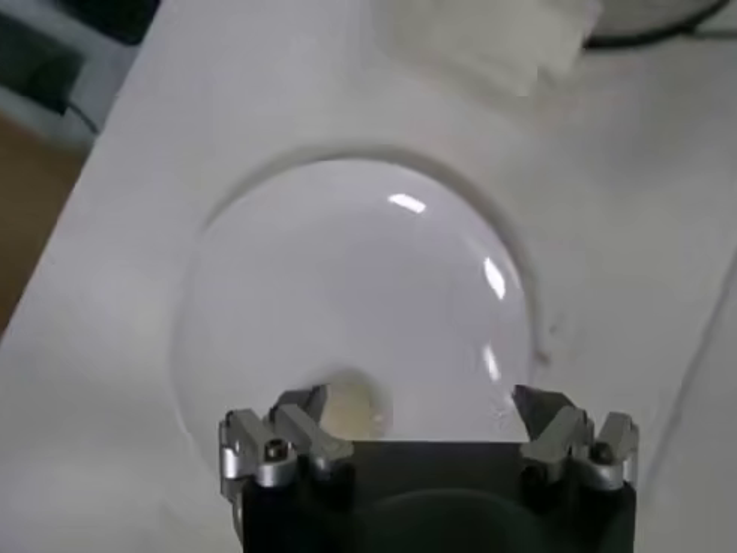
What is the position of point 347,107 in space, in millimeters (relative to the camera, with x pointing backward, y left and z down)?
(-448, 18, -153)

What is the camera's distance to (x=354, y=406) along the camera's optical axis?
44.9 centimetres

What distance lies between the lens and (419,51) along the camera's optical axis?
1.479 feet

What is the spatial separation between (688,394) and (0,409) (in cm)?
63.5

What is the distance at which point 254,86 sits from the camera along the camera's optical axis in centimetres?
44.3

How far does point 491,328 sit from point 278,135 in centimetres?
25.9

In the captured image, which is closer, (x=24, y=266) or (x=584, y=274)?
(x=584, y=274)

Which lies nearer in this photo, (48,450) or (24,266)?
(48,450)

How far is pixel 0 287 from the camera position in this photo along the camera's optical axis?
3.850 feet

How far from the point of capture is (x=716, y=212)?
1.549 feet

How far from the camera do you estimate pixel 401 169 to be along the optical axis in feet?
1.43

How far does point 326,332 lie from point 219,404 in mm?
112

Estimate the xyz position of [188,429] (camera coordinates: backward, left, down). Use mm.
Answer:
(-439, 157, 133)

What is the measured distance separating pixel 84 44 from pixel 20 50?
11.0cm

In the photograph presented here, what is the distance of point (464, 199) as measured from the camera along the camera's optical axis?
456 millimetres

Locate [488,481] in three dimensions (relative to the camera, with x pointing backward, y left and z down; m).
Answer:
(-0.142, -0.035, 0.060)

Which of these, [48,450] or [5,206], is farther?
[5,206]

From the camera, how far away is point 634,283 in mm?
469

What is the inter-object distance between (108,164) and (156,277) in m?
0.10

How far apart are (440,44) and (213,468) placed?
1.423ft

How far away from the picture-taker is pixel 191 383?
1.440 ft
